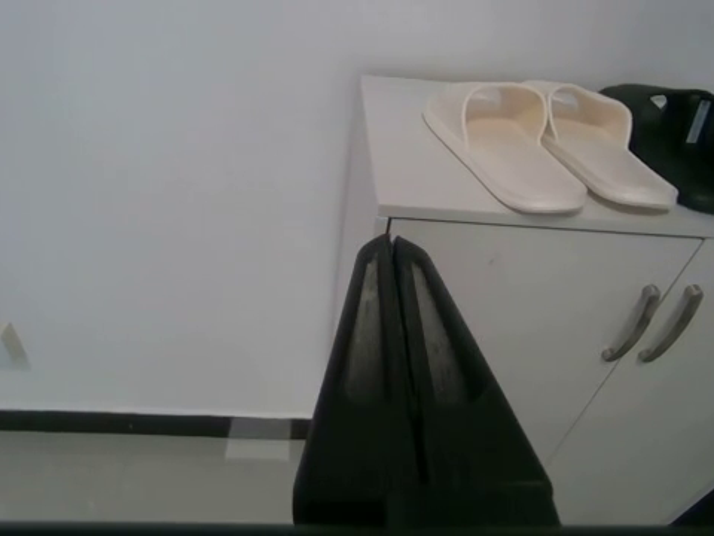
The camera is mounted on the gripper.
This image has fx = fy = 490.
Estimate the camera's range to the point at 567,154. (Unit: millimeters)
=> 350 mm
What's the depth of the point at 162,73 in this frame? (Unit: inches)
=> 18.9 in
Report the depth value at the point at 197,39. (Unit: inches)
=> 18.3 in
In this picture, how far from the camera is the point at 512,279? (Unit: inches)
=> 13.3 in
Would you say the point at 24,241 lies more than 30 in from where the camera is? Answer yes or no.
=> no
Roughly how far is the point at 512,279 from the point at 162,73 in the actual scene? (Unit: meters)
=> 0.392 m
